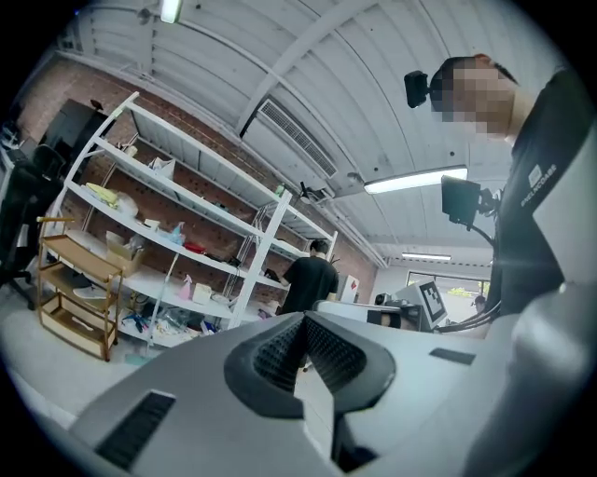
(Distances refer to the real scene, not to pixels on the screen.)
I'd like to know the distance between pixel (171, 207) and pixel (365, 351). roughly 1.98 meters
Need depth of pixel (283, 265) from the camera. roughly 2.25 meters
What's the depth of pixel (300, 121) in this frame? roughly 1.44 meters
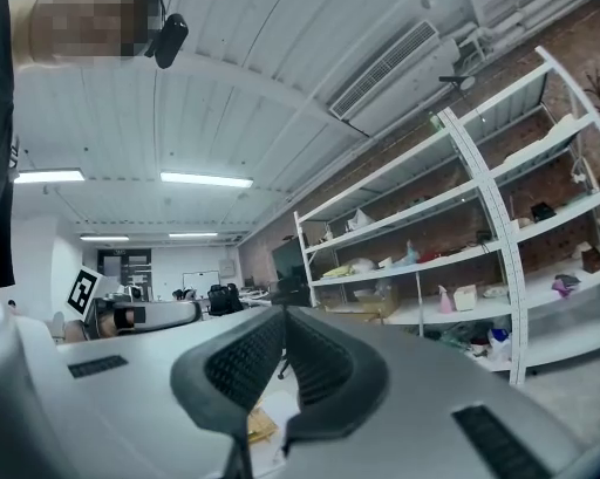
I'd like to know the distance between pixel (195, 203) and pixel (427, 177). roughly 3.86 meters
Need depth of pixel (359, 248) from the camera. roughly 2.36 meters
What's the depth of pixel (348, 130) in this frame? roughly 1.92 meters
